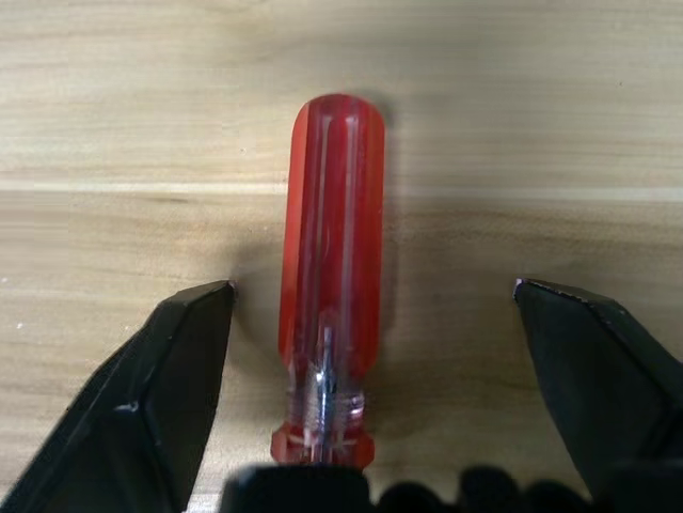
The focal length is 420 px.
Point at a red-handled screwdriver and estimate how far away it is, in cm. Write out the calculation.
Location: (330, 278)
Edge pixels: (282, 277), (380, 283)
Apparent size = √((380 - 282)² + (283 - 277)²) = 98 px
Real size ≈ 2.2 cm
Distance = focal length × real size / apparent size = 420 × 2.2 / 98 = 9.4 cm
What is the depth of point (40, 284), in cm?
11.4
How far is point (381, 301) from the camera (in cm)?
10.5
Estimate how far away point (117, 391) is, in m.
0.06
